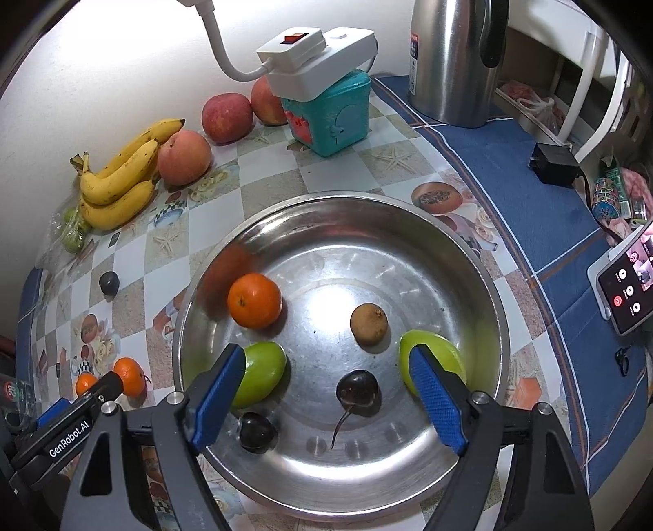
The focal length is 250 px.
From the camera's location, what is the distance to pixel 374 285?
0.191 m

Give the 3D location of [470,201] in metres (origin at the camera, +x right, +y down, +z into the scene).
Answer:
(0.142, -0.078, 0.206)

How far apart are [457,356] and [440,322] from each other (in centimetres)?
4.1

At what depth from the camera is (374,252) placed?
19.9 centimetres

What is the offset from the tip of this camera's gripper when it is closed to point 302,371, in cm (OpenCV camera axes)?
(-1.8, 3.0, 4.5)

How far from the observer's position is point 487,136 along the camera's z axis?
246mm

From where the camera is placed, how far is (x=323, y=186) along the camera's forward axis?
23.6cm

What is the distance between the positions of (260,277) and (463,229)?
17.5cm

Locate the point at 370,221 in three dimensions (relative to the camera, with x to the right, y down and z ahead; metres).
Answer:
(0.036, -0.047, 0.191)

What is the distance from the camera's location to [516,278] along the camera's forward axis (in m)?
0.173

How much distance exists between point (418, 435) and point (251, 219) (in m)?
0.207

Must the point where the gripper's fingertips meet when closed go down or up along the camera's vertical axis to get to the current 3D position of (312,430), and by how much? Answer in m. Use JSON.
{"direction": "down", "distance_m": 0.071}

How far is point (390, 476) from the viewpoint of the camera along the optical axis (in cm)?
12.8

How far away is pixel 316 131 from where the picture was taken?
22.0 cm

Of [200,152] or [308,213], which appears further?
[200,152]

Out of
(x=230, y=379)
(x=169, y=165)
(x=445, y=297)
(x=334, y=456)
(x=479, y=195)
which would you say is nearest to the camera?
(x=230, y=379)

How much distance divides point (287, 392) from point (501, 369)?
0.491 feet

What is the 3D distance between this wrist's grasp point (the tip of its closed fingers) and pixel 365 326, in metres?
0.039

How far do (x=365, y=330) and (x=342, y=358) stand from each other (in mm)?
32

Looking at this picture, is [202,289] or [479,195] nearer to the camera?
[202,289]

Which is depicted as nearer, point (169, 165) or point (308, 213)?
point (308, 213)

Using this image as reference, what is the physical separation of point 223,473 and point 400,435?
0.125 meters

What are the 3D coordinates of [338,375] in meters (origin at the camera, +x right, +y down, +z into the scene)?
(0.010, 0.067, 0.171)

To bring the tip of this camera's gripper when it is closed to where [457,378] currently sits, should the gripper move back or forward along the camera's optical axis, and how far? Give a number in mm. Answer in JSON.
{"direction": "back", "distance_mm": 48}

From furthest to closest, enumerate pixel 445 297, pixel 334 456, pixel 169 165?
pixel 169 165 → pixel 445 297 → pixel 334 456

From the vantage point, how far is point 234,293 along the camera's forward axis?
6.75 inches

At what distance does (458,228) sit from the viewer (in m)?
0.197
